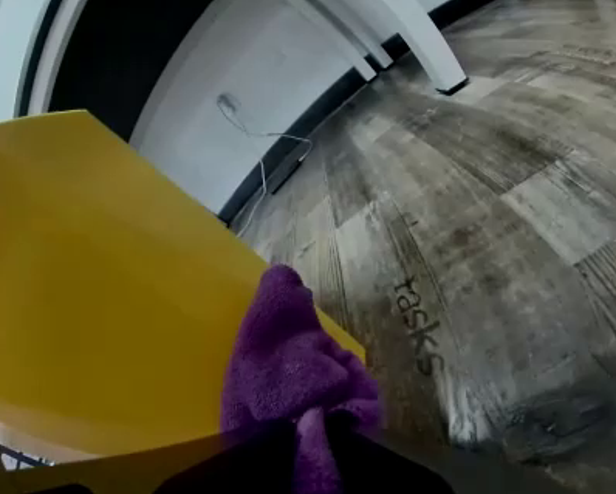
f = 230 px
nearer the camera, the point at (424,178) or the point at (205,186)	The point at (424,178)
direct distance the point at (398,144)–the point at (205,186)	1157 mm
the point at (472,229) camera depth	203 mm
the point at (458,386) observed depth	128 mm
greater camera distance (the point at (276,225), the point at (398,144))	The point at (276,225)
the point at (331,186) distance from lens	530 mm
